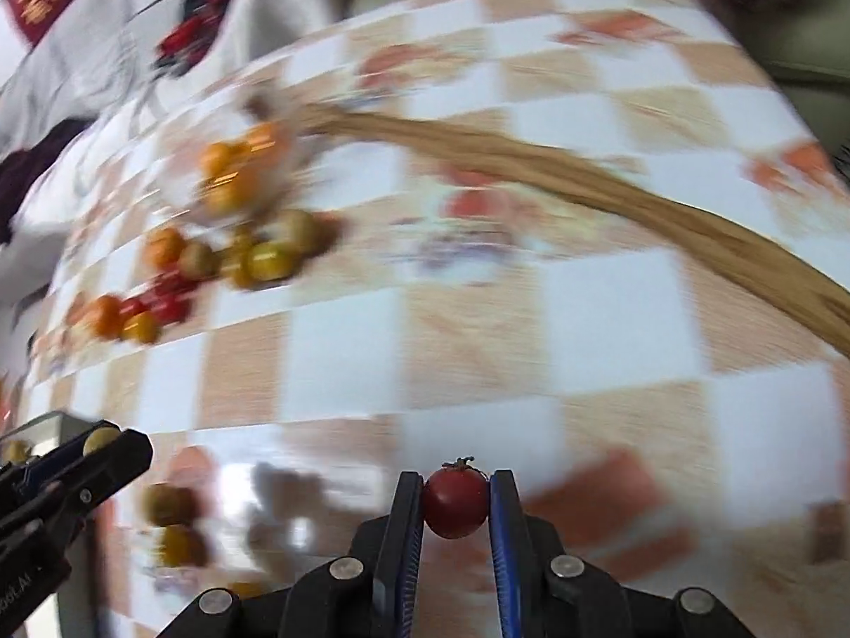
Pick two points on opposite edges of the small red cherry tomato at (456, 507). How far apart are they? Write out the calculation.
True size ≈ 2.2 cm
Endpoints: (456, 459), (456, 539)
Size in pixels = 539 − 459 = 80 px
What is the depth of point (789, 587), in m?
0.119
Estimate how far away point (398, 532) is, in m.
0.084
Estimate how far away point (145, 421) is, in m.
0.234
